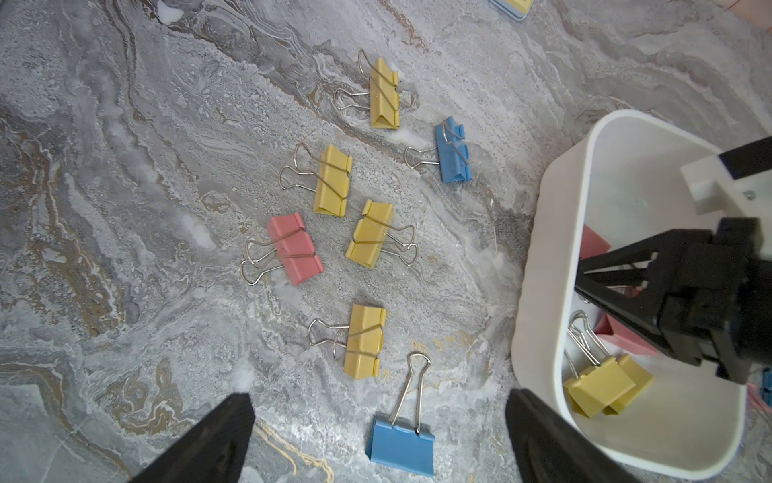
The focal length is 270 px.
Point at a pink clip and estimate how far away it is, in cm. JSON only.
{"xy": [293, 244], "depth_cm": 20.6}
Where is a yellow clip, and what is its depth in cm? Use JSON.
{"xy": [333, 182], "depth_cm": 21.8}
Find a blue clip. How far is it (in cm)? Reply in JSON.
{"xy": [448, 131], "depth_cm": 23.5}
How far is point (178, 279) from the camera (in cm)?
20.4
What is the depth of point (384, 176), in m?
0.242
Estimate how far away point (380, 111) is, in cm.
22.6
